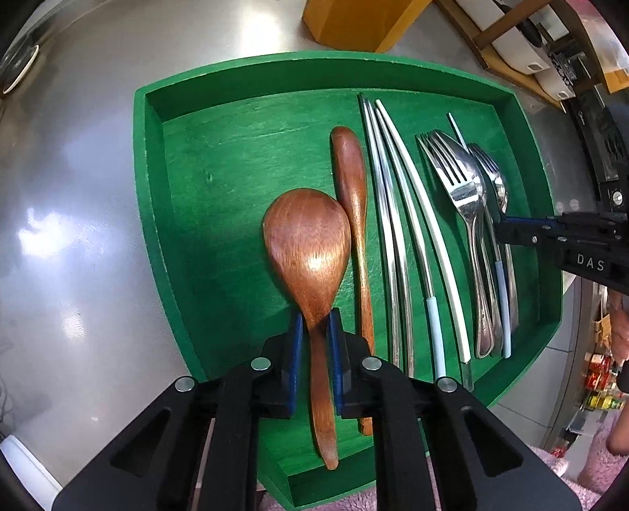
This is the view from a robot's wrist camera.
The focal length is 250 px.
Please tell me the depth of the big wooden spoon @ 307,245 as seen from the camera. Answer in a sentence. Answer: It's roughly 11.1 centimeters from the lens.
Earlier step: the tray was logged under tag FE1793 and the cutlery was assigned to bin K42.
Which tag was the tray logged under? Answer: The tray was logged under tag FE1793.
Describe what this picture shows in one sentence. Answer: A black gripper is positioned over a tray on a metal surface that holds wooden spoons, chopsticks and metal cutlery, with another gripper reaching in from the right.
Need the farther of the spot at 496,123 and the spot at 145,374 from the camera. Answer in a sentence. Answer: The spot at 496,123 sits farther back.
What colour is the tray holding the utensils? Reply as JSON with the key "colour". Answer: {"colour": "green"}
Need depth of the spot at 339,81 from the camera. Tell me briefly. Answer: About 12.8 centimeters from the camera.
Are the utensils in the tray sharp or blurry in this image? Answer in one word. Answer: Sharp
What's the front-to-back distance from the green tray @ 144,165 to the slim wooden spoon @ 350,176, relative to the camera? Answer in a sentence. Answer: It's 4.6 centimeters farther away.
